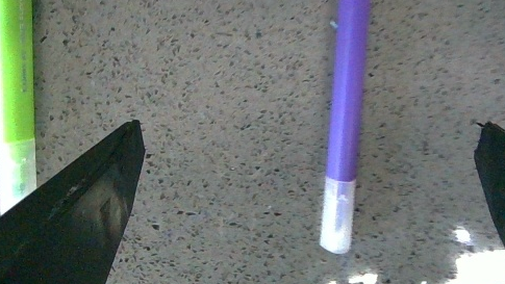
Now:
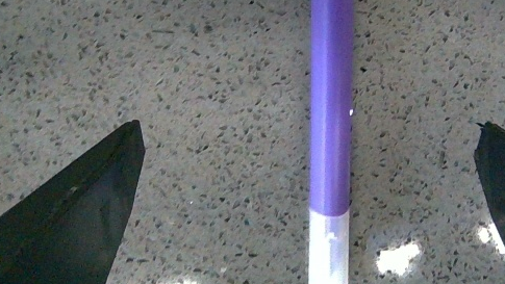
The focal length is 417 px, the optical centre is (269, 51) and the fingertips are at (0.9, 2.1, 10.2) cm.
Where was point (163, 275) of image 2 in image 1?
[206, 226]
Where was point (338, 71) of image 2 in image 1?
[355, 75]
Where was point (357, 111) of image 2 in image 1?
[364, 106]
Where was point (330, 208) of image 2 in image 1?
[343, 176]
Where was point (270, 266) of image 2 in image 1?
[290, 224]
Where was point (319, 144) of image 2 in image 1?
[337, 128]
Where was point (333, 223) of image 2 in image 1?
[344, 187]
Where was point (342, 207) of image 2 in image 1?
[351, 176]
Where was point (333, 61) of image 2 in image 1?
[352, 68]
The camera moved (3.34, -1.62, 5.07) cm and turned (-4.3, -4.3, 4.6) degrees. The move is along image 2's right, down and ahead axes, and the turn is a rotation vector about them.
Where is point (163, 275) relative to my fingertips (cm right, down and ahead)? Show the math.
Same point in image 1: (206, 226)
Lens distortion: small
Without the rotation = (206, 226) rotated by (4.3, 4.3, -4.6) degrees = (251, 192)
Shift in x = 251 - 163 = 88 px
Pixels from centre = 251 - 269 = -18 px
Depth = (focal length * move right - pixels from centre * move ahead) / shift = (417 * 3.34 - (-18) * 5.07) / 88 = (1392.78 - (-91.26)) / 88 = 1484.04 / 88 = 16.9 cm
Right of the camera = (x - centre x) * depth / focal length = (163 - 269) * 16.9 / 417 = -4.3 cm
Down from the camera = (y - centre y) * depth / focal length = (275 - 51) * 16.9 / 417 = 9.1 cm
Offset = (right, down, depth) - fingertips = (-4.3, 9.1, 16.9) - (0.9, 2.1, 10.2) = (-5.2, 7.0, 6.7) cm
Would the fingertips close on that exact spot? no
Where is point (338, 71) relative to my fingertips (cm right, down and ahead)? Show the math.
Same point in image 1: (355, 75)
Lens distortion: small
Without the rotation = (355, 75) rotated by (4.3, 4.3, -4.6) degrees = (389, 35)
Shift in x = 389 - 338 = 51 px
Pixels from centre = 389 - 269 = 120 px
Depth = (focal length * move right - pixels from centre * move ahead) / shift = (417 * 3.34 - 120 * 5.07) / 51 = (1392.78 - 608.4) / 51 = 784.38 / 51 = 15.4 cm
Right of the camera = (x - centre x) * depth / focal length = (338 - 269) * 15.4 / 417 = 2.5 cm
Down from the camera = (y - centre y) * depth / focal length = (71 - 51) * 15.4 / 417 = 0.7 cm
Offset = (right, down, depth) - fingertips = (2.5, 0.7, 15.4) - (0.9, 2.1, 10.2) = (1.6, -1.4, 5.2) cm
Would the fingertips close on that exact spot? no
